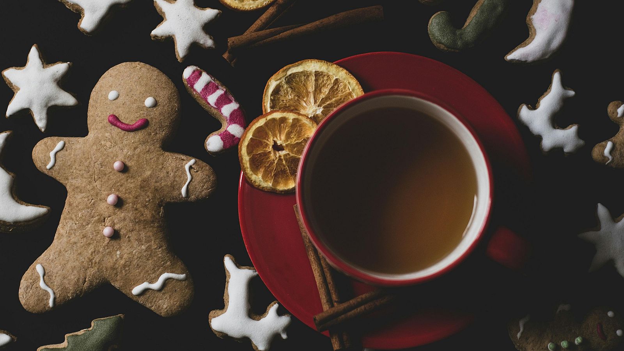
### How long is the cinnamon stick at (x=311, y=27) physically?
about 3.4 inches

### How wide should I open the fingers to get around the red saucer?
about 5.5 inches

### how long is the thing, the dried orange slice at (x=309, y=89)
about 1.9 inches

